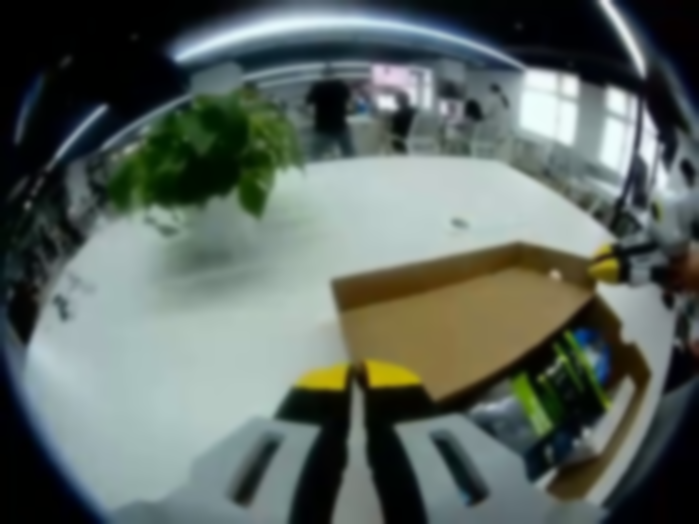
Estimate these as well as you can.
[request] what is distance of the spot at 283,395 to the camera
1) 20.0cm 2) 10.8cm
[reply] 1
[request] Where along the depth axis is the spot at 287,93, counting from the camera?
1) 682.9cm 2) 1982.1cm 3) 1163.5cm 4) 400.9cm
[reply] 4
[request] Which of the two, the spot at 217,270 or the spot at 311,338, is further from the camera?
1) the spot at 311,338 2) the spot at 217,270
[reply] 2
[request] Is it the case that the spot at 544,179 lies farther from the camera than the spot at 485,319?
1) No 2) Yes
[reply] 2
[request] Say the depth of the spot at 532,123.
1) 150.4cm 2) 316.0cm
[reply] 2
